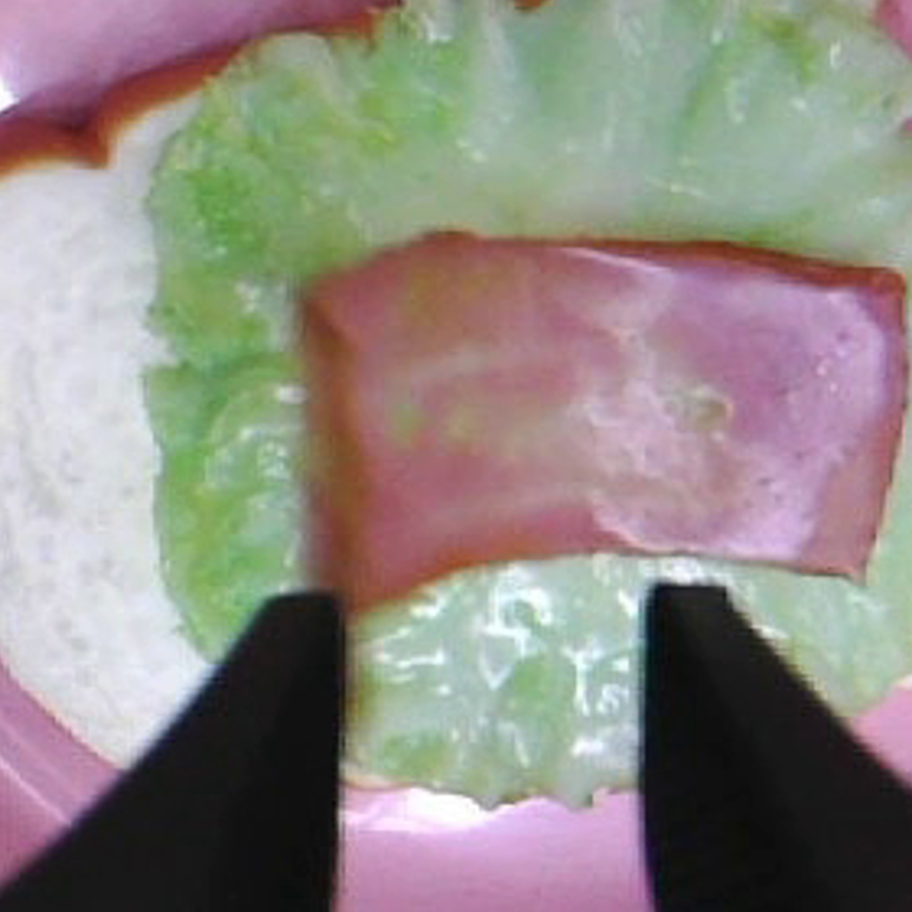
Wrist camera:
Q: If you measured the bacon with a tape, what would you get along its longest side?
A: 7.4 centimeters, roughly.
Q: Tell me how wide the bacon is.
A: I'd put it at 4.0 centimeters.
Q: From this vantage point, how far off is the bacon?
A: Maybe 19.4 centimeters.
